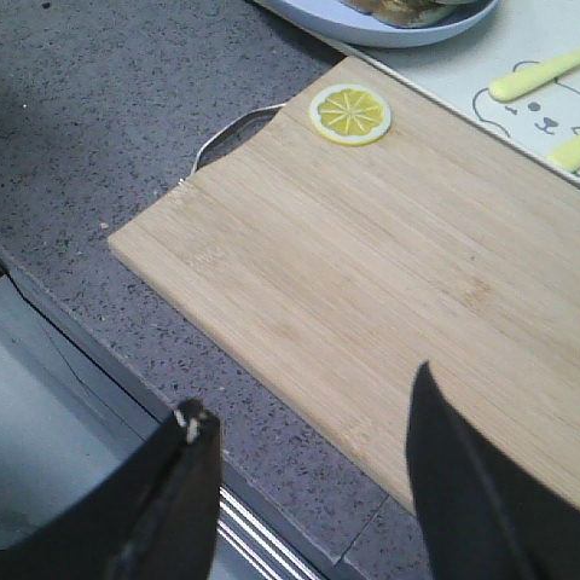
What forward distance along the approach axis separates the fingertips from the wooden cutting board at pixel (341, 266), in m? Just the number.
0.238

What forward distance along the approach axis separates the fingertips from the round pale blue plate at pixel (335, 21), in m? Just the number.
0.376

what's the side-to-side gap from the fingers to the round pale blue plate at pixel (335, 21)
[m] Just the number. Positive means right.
+0.021

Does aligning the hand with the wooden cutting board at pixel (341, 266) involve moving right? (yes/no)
Yes

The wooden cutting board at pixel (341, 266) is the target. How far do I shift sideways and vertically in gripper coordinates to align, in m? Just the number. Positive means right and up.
+0.021, -0.049

